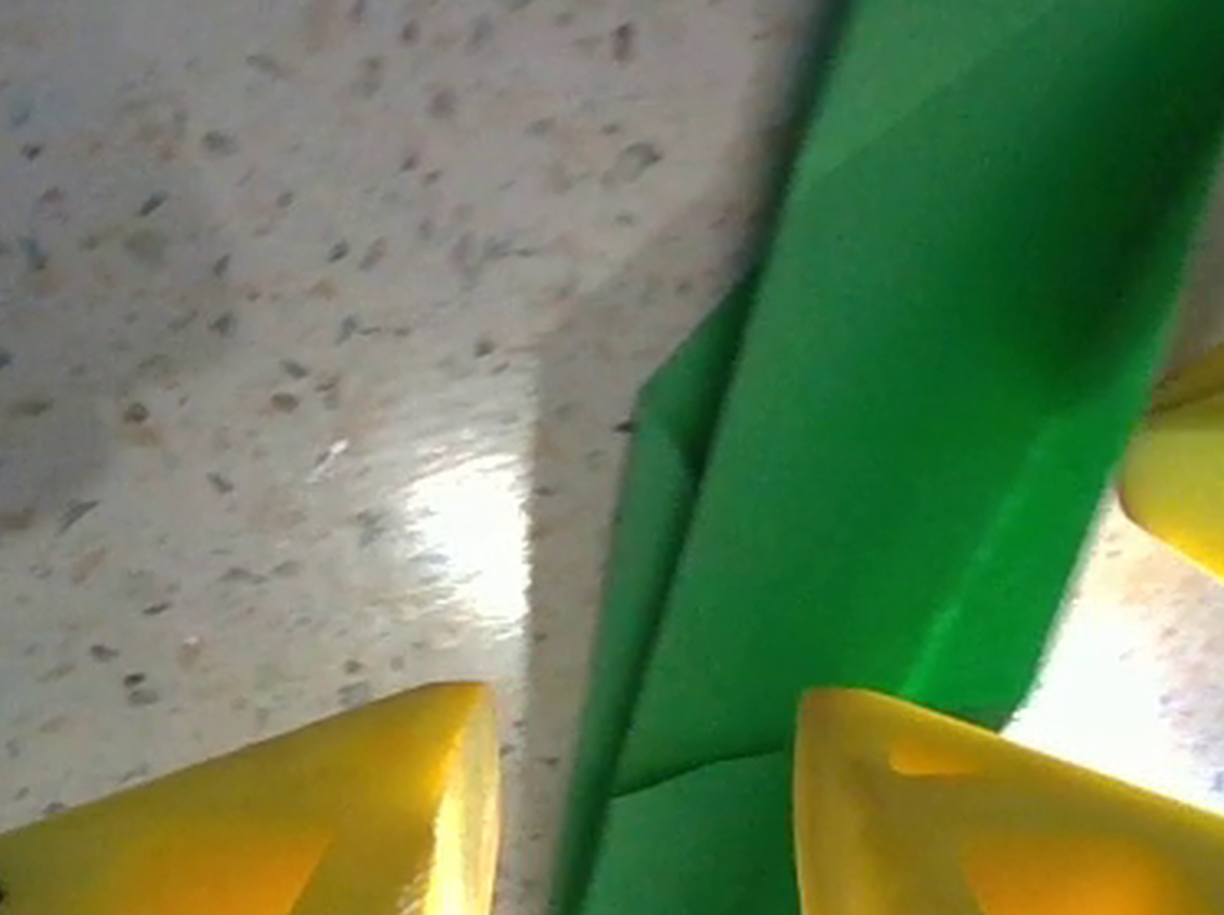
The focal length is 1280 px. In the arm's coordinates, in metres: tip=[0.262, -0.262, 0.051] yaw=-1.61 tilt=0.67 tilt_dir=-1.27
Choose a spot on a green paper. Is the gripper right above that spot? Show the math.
Green paper: at (877, 444)
Where the gripper would land: (401, 553)
Offset right in the picture ≈ 0.063 m
Offset up in the picture ≈ -0.003 m
Picture right, in the arm's axes = (cos(yaw), sin(yaw)) = (cos(-1.61), sin(-1.61)) = (-0.039, -0.999)
Picture up, in the arm's axes = (-sin(yaw), cos(yaw)) = (0.999, -0.039)
Move = offset right × picture right + offset up × picture up = 0.063 × (-0.039, -0.999) + (-0.003) × (0.999, -0.039) = (-0.005, -0.063) m
New position = tip + move = (0.262, -0.262) + (-0.005, -0.063) = (0.257, -0.325) m
Length of the move = √((-0.005)² + (-0.063)²) = 0.063 m
Lined up (within 0.02 m)? 0.063 ≥ 0.02, so no
